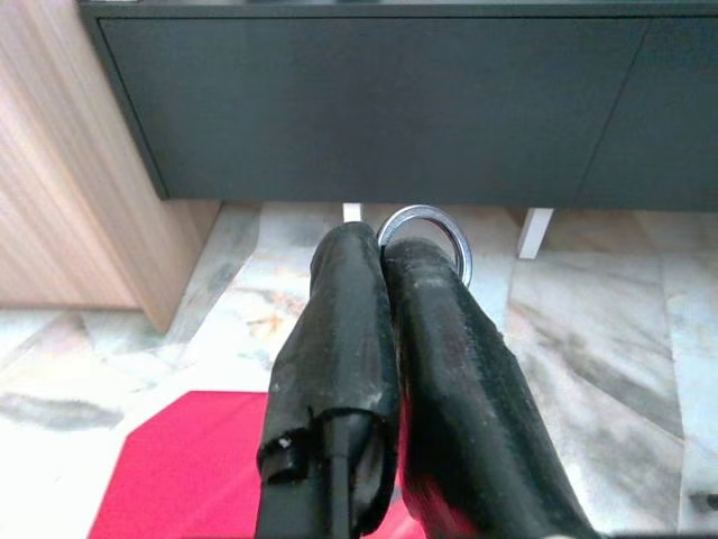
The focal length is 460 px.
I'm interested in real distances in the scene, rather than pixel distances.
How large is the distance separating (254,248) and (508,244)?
2.031 ft

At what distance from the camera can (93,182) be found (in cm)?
69.3

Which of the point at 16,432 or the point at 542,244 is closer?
the point at 16,432

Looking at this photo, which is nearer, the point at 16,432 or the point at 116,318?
the point at 16,432

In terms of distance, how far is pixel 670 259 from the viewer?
40.48 inches

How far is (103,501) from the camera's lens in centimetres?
28.9

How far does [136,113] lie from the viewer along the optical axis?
751 millimetres

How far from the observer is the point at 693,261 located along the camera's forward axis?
1025 millimetres

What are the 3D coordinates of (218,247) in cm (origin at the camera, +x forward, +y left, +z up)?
(111.1, 34.4, 4.3)

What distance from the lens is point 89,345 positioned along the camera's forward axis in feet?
2.995

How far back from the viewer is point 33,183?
655 mm

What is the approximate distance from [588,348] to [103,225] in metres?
0.905

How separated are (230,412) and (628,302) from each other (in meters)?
0.915

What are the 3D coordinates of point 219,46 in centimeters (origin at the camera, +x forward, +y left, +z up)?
(66.3, 20.5, 32.2)

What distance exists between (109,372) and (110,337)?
87mm

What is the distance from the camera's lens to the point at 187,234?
1008 mm

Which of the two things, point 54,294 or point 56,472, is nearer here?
point 56,472

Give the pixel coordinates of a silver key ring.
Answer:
(425, 230)
